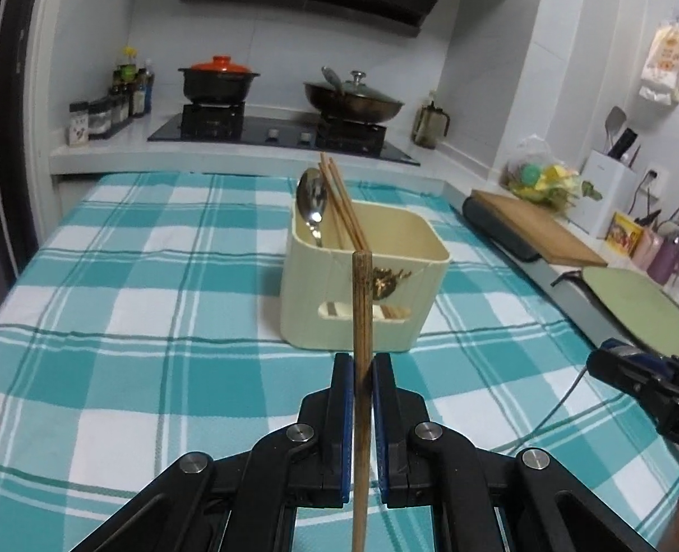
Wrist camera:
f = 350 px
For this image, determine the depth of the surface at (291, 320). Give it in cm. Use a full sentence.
The surface at (291, 320) is at a depth of 34.8 centimetres.

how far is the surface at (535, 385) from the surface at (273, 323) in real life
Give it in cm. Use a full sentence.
From the surface at (273, 323) to the surface at (535, 385) it is 33.0 centimetres.

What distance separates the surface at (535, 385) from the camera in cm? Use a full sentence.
Looking through the camera, the surface at (535, 385) is about 36.8 centimetres away.

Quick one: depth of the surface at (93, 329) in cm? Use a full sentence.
The z-distance from the camera to the surface at (93, 329) is 30.6 centimetres.

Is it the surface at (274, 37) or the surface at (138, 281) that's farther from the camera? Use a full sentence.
Measured from the camera, the farther of the surface at (274, 37) and the surface at (138, 281) is the surface at (274, 37).

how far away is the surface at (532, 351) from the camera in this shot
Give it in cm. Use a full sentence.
From where the picture was taken, the surface at (532, 351) is about 42.4 centimetres away.

